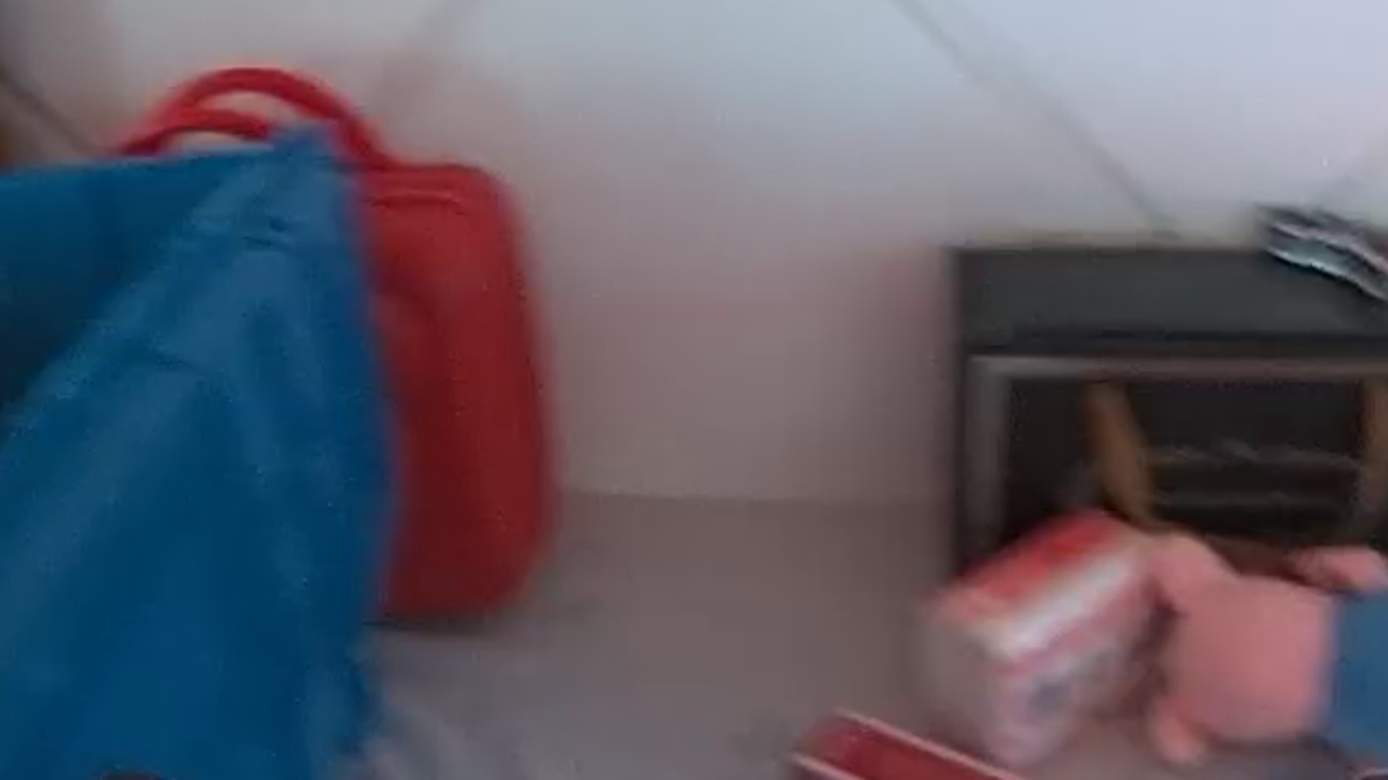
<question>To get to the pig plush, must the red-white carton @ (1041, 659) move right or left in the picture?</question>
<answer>right</answer>
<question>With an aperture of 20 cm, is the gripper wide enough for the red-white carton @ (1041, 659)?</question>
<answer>yes</answer>
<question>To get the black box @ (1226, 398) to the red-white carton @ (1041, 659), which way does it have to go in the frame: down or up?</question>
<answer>down</answer>
